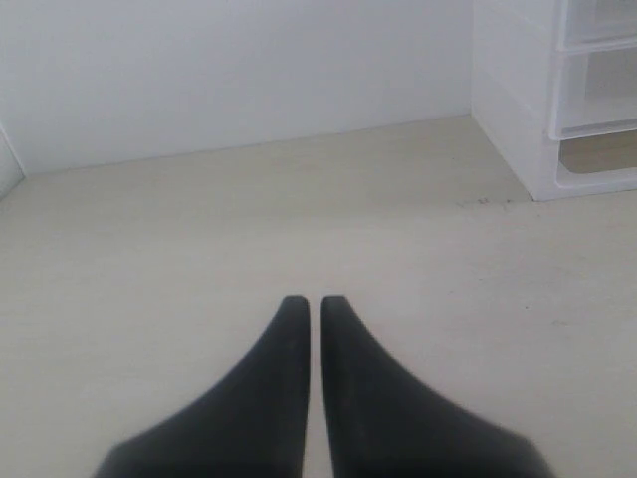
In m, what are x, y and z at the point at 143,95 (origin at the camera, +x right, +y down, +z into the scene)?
(-0.206, -0.145, 0.587)

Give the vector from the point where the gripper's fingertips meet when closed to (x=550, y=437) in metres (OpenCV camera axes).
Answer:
(0.117, 0.080, 0.130)

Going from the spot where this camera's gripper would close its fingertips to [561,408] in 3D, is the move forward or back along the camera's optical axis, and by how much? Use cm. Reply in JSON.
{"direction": "forward", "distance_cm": 14.3}

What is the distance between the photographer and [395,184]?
1.590 feet

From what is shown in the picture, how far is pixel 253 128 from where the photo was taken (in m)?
0.61

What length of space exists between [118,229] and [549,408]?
40.2cm

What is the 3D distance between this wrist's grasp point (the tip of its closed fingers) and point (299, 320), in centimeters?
2.3

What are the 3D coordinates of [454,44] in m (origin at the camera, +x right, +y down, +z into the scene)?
(0.156, -0.196, 0.560)

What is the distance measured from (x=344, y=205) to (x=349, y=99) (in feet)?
0.60

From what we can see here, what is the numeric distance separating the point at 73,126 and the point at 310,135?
29.1cm

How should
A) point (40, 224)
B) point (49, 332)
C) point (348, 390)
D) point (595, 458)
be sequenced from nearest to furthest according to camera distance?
point (348, 390), point (595, 458), point (49, 332), point (40, 224)

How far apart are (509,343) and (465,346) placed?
0.086ft

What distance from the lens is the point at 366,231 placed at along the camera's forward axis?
1.393 ft

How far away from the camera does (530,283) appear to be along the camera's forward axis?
13.53 inches

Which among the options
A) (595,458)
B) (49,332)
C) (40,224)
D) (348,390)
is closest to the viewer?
(348,390)

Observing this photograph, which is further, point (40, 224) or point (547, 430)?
point (40, 224)

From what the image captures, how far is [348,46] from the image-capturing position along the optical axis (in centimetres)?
56.0

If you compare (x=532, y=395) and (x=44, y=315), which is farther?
(x=44, y=315)

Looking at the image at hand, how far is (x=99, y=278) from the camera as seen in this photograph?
42.4 cm

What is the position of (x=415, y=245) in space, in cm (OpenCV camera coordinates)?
(8.0, 2.3, 39.7)

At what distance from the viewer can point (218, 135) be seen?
2.018 feet

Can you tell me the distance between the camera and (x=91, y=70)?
57.1cm

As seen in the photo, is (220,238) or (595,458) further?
(220,238)

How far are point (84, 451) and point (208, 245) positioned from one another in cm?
19.6

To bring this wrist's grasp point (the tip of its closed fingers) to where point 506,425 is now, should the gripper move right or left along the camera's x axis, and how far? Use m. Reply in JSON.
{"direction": "right", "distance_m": 0.098}

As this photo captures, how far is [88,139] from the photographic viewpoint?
2.020 ft

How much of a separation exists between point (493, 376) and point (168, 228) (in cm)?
32.2
